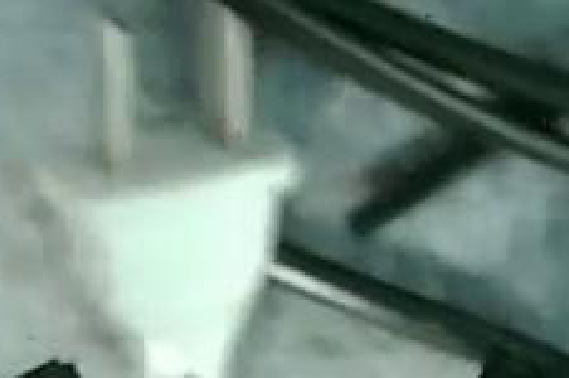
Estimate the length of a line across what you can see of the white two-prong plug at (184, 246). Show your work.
Real span ≈ 2.4 cm
Edge pixels: (83, 276), (277, 220)
Span in pixels = √((277 - 83)² + (276 - 220)²) = 202 px
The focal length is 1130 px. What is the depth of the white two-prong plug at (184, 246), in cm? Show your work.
Distance = focal length × real span / span in pixels = 1130 × 2.4 / 202 = 13.4 cm
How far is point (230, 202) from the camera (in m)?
0.126
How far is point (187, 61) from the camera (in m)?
0.121
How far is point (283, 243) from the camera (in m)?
0.131
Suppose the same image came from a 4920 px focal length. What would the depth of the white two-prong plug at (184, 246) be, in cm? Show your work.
Distance = focal length × real span / span in pixels = 4920 × 2.4 / 202 = 58.5 cm
